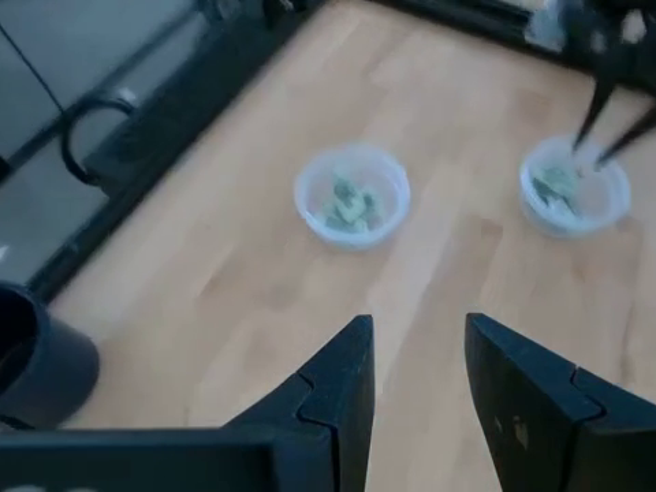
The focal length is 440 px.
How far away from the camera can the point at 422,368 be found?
0.379 metres

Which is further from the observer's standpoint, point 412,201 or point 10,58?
point 10,58

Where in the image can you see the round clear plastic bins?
[308,205]

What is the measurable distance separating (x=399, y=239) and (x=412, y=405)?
0.540 feet

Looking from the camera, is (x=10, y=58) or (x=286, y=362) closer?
(x=286, y=362)

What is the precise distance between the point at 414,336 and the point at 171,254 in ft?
0.814

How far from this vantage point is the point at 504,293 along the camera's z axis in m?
0.415

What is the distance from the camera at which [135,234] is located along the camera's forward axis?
0.463 meters

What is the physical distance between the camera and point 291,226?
1.518 feet

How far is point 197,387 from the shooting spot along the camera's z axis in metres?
0.385

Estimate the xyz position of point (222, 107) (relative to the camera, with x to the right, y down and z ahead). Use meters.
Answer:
(-0.123, -0.164, 0.540)

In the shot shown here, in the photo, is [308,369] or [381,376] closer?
[308,369]

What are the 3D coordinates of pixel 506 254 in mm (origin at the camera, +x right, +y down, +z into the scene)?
(183, 9, 437)

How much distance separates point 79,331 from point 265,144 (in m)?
0.265

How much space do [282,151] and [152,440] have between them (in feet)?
1.621

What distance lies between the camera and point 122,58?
6.259ft

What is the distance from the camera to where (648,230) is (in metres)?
0.446

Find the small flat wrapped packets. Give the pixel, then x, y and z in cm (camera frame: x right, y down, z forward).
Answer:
(349, 205), at (2.2, -4.0, 44.1)

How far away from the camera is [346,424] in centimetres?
6.4
